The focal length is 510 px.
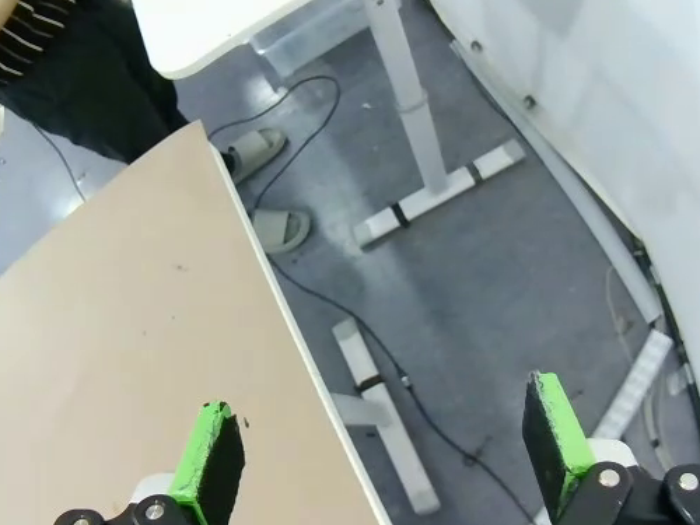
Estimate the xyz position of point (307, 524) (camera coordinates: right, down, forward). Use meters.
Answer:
(-0.030, 0.196, 0.344)

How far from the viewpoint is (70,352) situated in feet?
1.454

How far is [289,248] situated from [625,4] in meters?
1.093

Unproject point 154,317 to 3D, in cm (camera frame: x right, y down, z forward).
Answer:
(-17.7, 4.9, 43.5)

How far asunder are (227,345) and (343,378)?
94.0 centimetres

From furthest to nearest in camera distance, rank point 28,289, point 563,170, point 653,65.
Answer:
point 563,170 > point 653,65 > point 28,289

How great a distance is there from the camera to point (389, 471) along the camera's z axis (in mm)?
1211

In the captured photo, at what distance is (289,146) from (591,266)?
3.213ft

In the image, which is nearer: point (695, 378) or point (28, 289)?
point (28, 289)

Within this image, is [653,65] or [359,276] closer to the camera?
[653,65]

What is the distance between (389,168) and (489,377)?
26.04 inches

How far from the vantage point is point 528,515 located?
43.38 inches

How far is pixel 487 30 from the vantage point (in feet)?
3.968

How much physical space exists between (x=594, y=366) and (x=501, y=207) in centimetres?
48.8

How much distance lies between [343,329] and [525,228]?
558mm

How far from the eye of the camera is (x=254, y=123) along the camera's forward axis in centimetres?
163.9

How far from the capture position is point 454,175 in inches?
54.02

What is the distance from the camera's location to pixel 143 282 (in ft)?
1.472

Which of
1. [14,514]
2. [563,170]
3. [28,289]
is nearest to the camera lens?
[14,514]

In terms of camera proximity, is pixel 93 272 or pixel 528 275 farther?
pixel 528 275

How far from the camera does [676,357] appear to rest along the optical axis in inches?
41.01

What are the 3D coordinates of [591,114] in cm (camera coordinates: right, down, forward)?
(49.4, -30.1, 92.4)

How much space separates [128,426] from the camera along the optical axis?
16.06 inches
